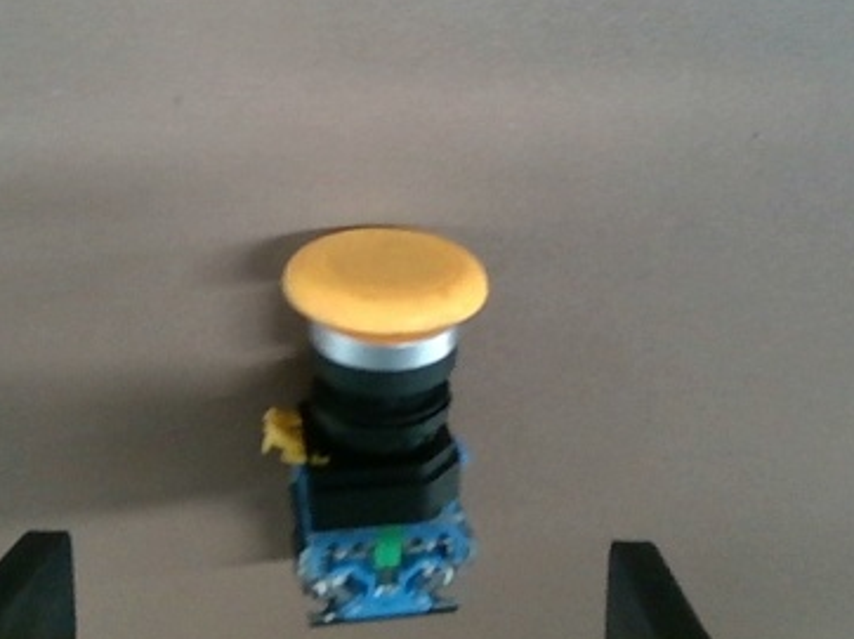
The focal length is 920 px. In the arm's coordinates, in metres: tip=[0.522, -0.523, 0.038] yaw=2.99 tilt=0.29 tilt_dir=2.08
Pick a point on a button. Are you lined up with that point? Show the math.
Button: at (380, 416)
Spot straight below the gripper: (330, 533)
Offset right in the picture ≈ 0.011 m
Offset up in the picture ≈ 0.025 m
Picture right, in the arm's axes = (cos(yaw), sin(yaw)) = (cos(2.99), sin(2.99)) = (-0.989, 0.151)
Picture up, in the arm's axes = (-sin(yaw), cos(yaw)) = (-0.151, -0.989)
Move = offset right × picture right + offset up × picture up = 0.011 × (-0.989, 0.151) + 0.025 × (-0.151, -0.989) = (-0.015, -0.023) m
New position = tip + move = (0.522, -0.523) + (-0.015, -0.023) = (0.507, -0.546) m
Distance to move = √((-0.015)² + (-0.023)²) = 0.027 m
Lined up (within 0.02 m)? 0.027 ≥ 0.02, so no
